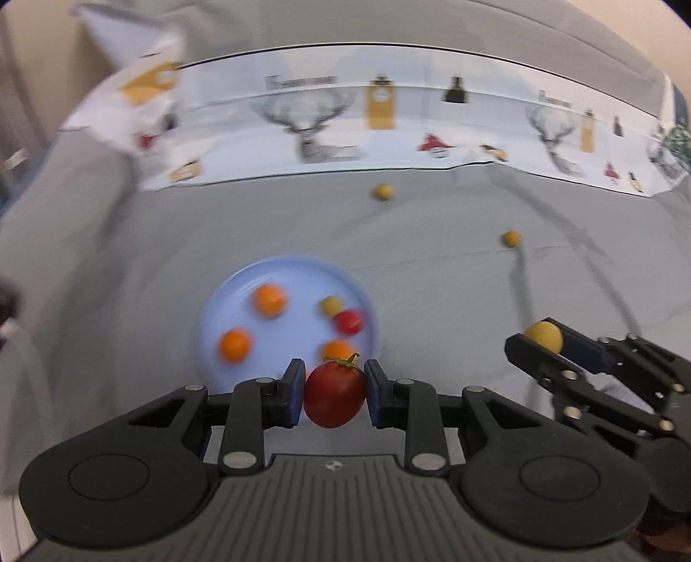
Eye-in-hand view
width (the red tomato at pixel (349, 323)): 3 centimetres
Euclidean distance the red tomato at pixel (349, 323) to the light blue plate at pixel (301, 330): 6 centimetres
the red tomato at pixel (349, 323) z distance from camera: 35 centimetres
